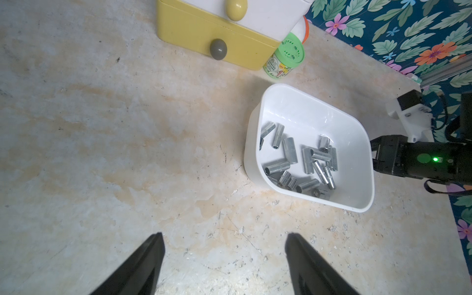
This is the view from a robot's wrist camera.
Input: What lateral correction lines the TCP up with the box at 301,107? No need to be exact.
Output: Right 14 cm.
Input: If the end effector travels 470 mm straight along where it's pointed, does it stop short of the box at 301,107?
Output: No.
